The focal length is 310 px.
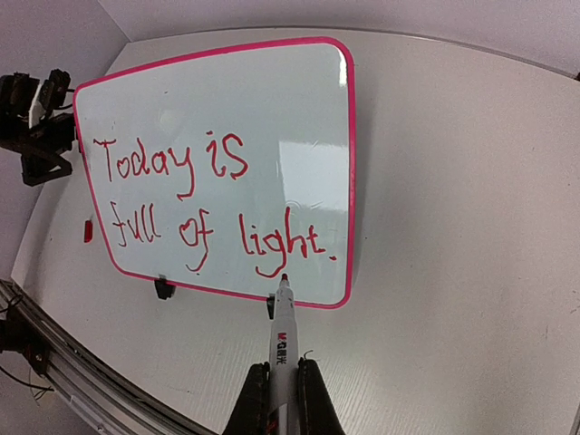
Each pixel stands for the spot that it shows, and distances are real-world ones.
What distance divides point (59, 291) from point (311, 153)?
0.550 meters

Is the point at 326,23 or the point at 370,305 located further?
the point at 326,23

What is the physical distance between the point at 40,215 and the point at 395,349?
30.30 inches

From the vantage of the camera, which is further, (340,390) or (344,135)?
(340,390)

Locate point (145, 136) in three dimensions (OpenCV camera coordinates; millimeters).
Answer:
(-158, -92, 322)

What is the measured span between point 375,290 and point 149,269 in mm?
308

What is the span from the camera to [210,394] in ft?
1.197

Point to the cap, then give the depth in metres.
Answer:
(88, 230), 0.510 metres

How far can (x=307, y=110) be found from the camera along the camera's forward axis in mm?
266

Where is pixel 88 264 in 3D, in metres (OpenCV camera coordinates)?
(-0.360, 0.085, 0.490)

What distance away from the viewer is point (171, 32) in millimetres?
688

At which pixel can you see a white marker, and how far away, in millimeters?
[283, 325], 112 millimeters

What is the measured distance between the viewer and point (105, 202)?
0.384 meters

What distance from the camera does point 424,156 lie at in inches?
15.82

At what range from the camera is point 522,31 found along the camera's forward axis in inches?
14.87

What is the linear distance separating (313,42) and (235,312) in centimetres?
33.0

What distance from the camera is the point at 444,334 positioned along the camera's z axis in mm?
322

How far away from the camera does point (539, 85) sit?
385 millimetres

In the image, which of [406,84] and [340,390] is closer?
[340,390]
